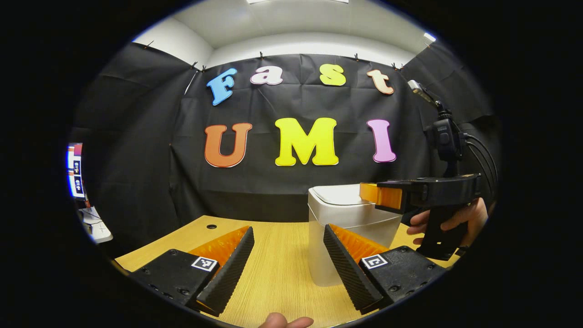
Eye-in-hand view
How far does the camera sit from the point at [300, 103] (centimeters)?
Around 73.9 cm

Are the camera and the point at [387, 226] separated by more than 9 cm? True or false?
True

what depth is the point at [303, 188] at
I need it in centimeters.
Around 71.3 cm

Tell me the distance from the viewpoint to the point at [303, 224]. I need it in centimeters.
Around 63.5 cm

